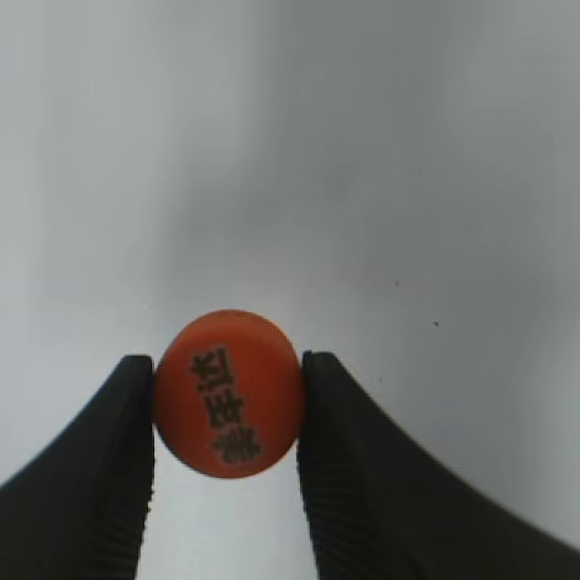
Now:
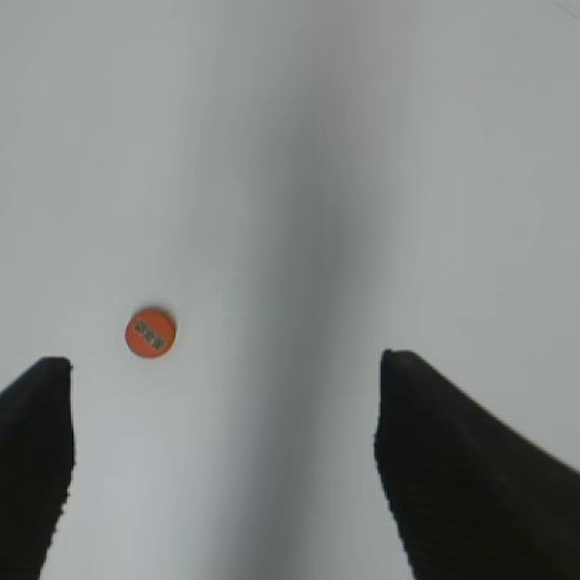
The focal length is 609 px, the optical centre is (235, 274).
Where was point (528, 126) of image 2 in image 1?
out of view
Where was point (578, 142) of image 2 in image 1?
out of view
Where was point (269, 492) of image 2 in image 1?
out of view
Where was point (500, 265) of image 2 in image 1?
out of view
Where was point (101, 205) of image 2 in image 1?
[26, 31]
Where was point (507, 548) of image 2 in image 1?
on the gripper
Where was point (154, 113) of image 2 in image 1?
out of view
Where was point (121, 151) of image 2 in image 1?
out of view
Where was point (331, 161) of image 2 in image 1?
out of view
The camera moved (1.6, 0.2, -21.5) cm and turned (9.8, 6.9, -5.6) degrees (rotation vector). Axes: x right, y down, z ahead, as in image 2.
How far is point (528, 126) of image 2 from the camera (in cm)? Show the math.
In image 1: out of view, so can't triangulate
Estimated depth: about 37.6 cm
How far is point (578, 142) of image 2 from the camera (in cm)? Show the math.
In image 1: out of view, so can't triangulate
Estimated depth: about 37.8 cm
